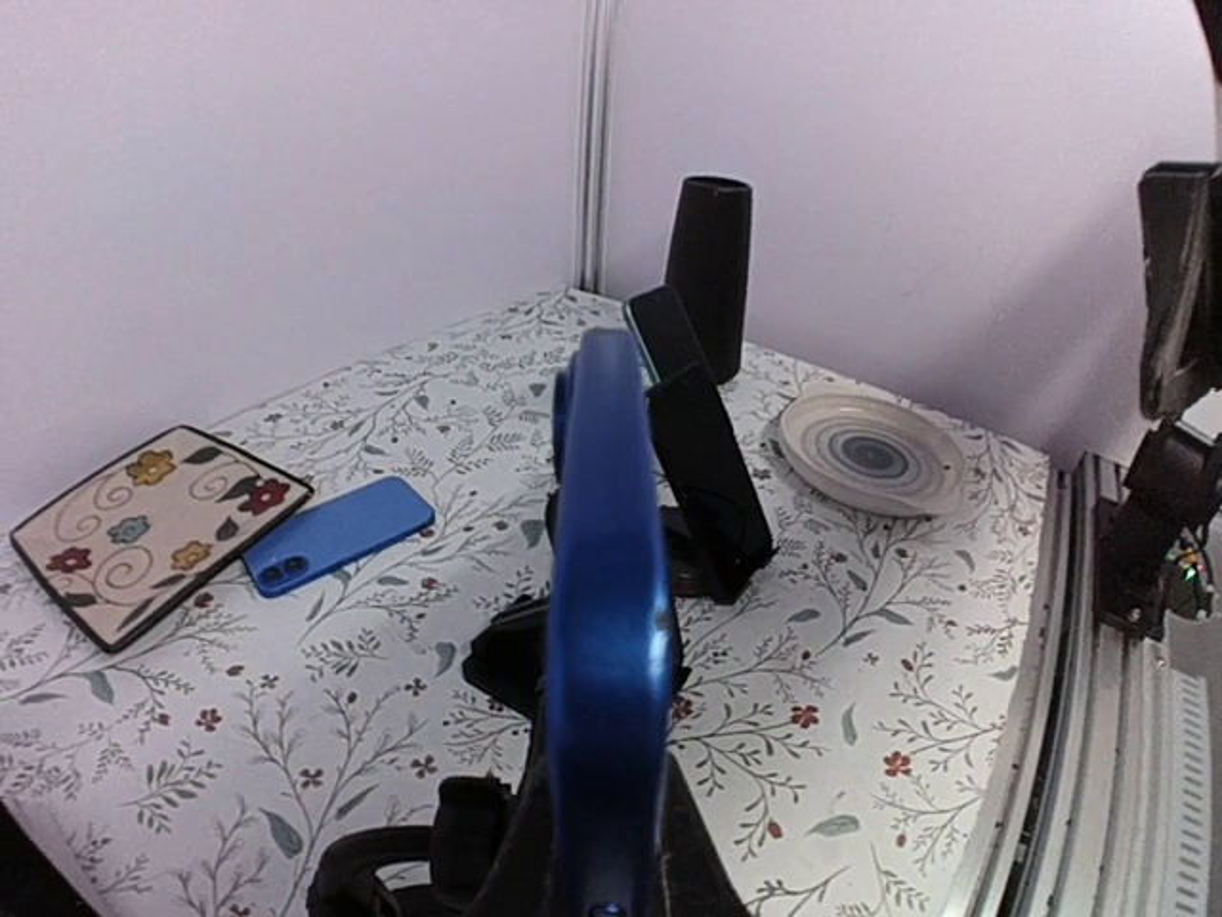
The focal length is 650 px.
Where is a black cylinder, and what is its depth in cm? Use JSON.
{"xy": [711, 237], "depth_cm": 60.8}
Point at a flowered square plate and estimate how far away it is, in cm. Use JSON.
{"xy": [146, 530], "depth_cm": 42.5}
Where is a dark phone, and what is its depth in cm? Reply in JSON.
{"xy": [694, 430], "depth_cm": 40.6}
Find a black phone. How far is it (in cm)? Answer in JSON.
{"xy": [655, 314], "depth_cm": 51.3}
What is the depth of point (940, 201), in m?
0.628
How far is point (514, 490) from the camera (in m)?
0.521
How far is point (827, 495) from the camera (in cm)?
53.4
